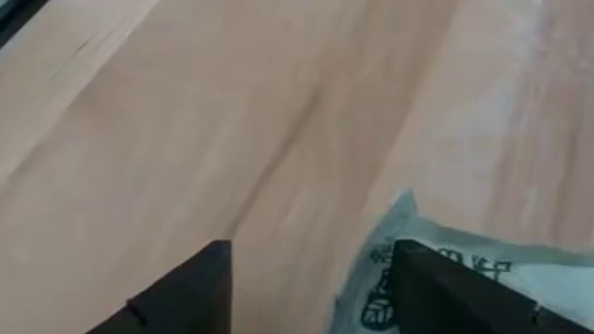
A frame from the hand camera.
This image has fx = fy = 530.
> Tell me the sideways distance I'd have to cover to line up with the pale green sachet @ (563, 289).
right by 0.049 m
